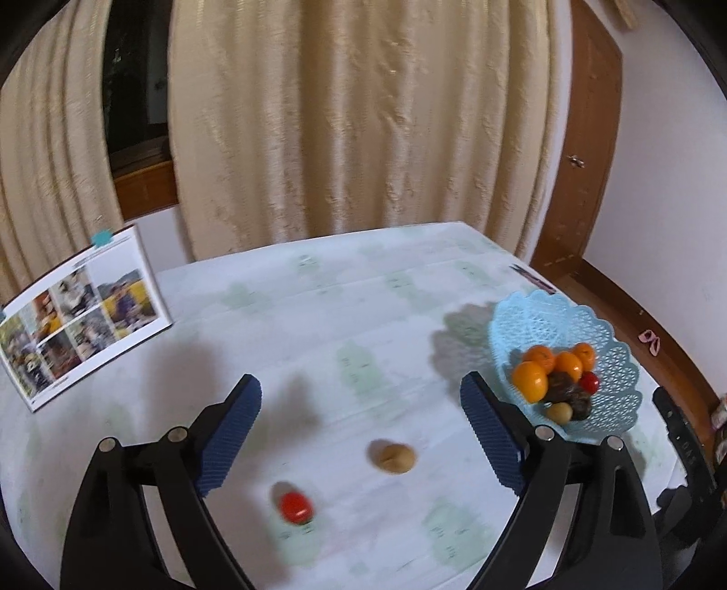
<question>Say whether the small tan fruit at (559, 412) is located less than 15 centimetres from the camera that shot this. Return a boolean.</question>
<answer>False</answer>
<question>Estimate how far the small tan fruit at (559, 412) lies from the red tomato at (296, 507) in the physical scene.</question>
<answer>The real-world distance between the red tomato at (296, 507) and the small tan fruit at (559, 412) is approximately 24.7 centimetres.</answer>
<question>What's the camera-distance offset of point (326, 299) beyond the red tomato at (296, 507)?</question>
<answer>The additional distance from the camera to point (326, 299), beyond the red tomato at (296, 507), is 21.2 centimetres.</answer>
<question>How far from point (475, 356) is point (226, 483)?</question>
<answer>The Euclidean distance from point (226, 483) to point (475, 356) measures 28.3 centimetres.</answer>
